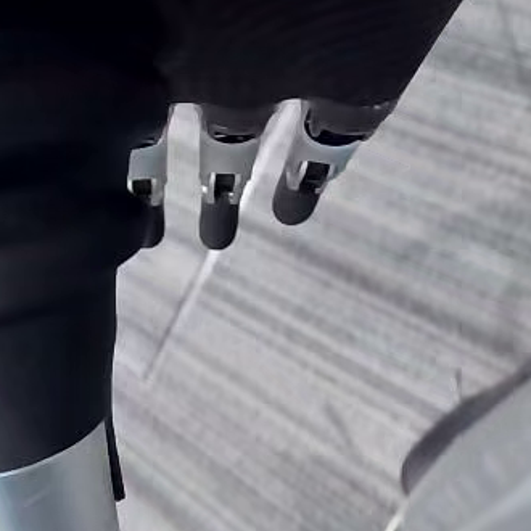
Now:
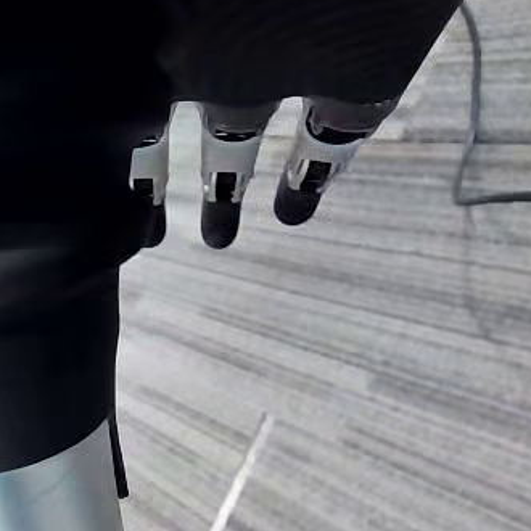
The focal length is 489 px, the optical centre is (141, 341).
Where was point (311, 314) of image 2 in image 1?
out of view
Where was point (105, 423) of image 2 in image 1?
on the gripper
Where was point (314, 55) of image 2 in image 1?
on the gripper
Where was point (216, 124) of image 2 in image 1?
on the gripper
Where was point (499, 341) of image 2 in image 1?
out of view
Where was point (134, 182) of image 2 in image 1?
on the gripper
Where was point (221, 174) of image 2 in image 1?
on the gripper
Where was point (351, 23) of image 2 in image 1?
on the gripper
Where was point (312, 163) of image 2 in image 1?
on the gripper
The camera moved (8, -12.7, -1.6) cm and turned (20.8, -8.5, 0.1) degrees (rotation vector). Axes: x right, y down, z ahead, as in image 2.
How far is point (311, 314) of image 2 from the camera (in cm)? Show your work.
Match in image 1: out of view, so can't triangulate
Depth ≈ 51.8 cm
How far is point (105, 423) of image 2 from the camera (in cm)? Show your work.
Match in image 1: it moves with the camera, so can't triangulate
Depth ≈ 7.0 cm
